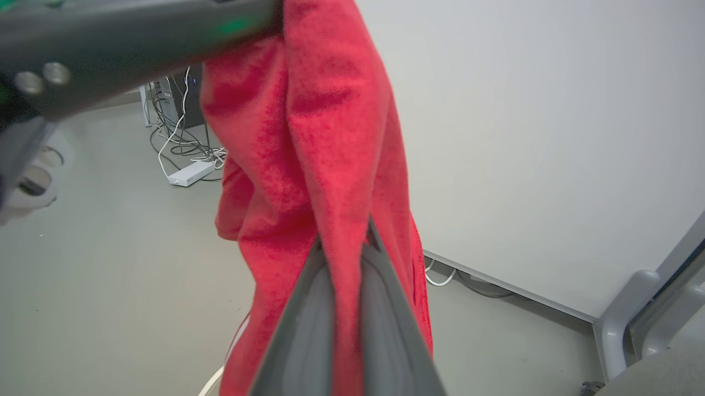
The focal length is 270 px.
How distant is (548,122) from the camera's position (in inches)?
19.34

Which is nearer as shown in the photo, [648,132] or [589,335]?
[648,132]

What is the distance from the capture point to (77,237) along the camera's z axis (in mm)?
860

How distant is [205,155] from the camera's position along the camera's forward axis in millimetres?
1408

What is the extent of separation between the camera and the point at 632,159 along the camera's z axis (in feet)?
1.46

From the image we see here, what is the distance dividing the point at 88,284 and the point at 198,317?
1.176 ft

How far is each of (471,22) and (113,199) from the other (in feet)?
4.41

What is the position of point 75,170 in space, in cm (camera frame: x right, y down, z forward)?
(-133.5, -13.2, 125.8)

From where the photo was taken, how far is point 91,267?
75.4cm

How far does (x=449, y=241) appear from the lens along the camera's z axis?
2.330 ft

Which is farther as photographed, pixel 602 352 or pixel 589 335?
pixel 589 335

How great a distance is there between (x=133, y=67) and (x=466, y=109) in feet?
1.94

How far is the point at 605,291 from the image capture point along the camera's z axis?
1.826ft

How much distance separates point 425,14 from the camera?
0.52 meters

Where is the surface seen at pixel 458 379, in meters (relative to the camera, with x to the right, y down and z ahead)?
(0.227, 0.380, 0.551)

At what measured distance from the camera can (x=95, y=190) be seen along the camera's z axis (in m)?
1.11

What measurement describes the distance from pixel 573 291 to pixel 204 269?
93.7 cm

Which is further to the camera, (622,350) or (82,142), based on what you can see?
(82,142)

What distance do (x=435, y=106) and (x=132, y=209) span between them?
1.11 m

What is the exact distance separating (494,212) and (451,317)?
28.5cm

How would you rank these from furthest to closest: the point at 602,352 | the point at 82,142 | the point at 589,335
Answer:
the point at 82,142
the point at 589,335
the point at 602,352

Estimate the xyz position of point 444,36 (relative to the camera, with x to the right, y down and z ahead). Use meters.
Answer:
(0.185, -0.317, 0.522)

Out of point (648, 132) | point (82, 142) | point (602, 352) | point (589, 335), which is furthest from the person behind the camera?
point (82, 142)
